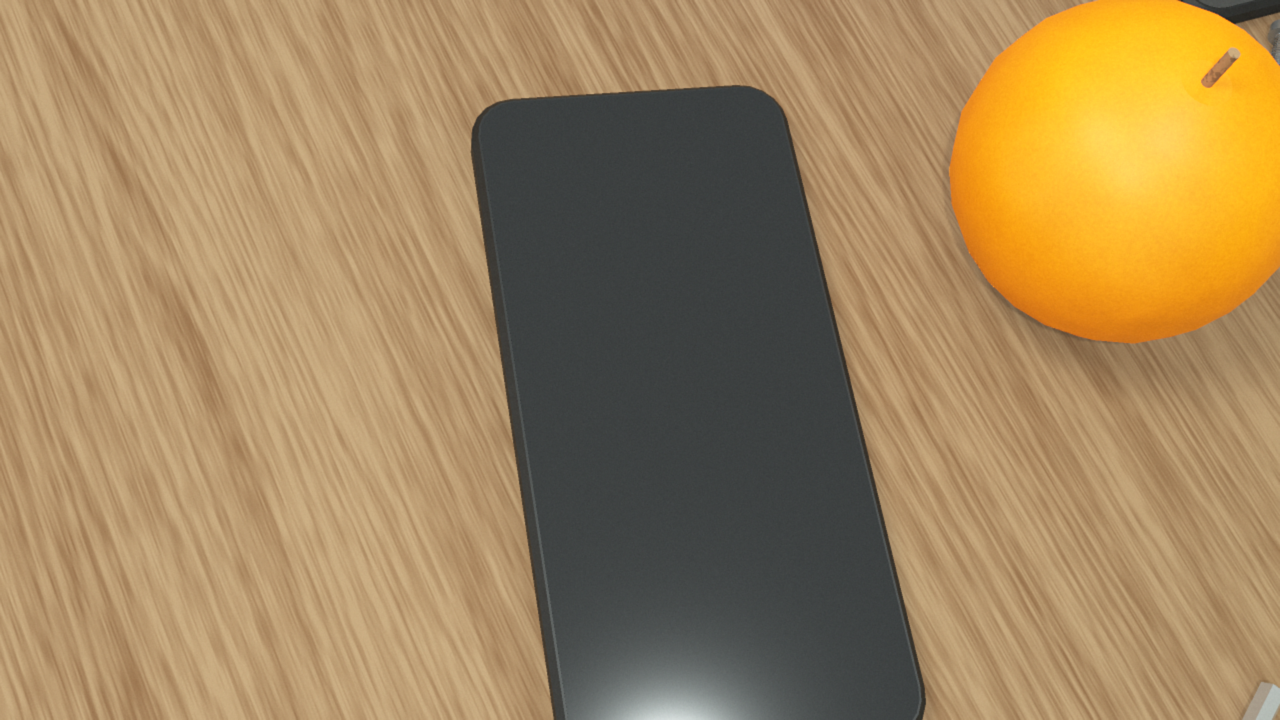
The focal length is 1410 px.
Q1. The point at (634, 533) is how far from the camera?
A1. approximately 29.1 cm

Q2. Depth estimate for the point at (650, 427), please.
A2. approximately 30.1 cm

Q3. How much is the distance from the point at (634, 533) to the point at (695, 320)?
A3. approximately 5.1 cm

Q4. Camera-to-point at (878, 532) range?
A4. approximately 30.0 cm

